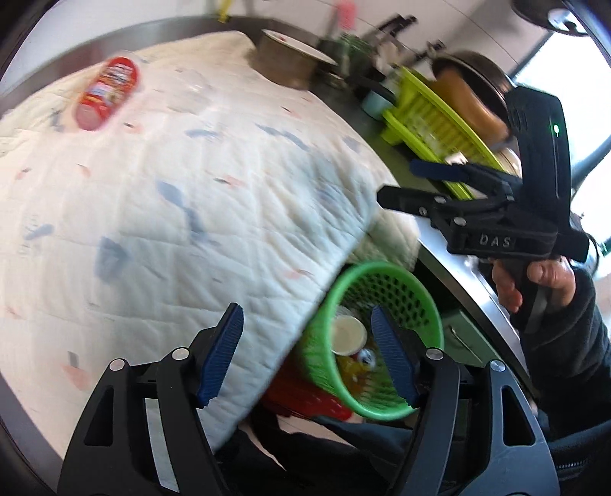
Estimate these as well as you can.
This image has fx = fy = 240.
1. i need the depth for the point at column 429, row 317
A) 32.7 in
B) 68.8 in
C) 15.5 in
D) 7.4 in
C
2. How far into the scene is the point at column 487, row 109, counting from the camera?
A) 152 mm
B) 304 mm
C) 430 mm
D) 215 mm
B
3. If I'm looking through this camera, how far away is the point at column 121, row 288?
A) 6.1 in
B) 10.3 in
A
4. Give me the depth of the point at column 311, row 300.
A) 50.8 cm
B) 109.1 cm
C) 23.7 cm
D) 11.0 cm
C
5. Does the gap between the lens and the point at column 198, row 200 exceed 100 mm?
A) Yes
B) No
A
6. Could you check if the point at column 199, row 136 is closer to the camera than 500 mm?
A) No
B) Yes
B
